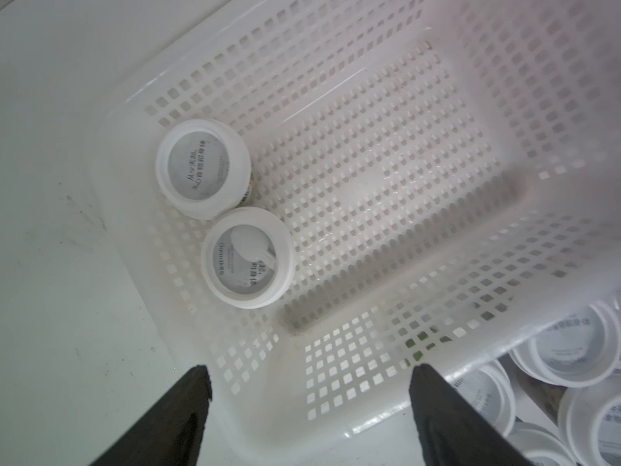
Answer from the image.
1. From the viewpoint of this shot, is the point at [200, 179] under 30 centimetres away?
yes
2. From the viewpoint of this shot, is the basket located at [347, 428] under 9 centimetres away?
no
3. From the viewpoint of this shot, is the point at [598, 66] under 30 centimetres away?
yes
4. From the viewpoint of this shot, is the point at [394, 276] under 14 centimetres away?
no
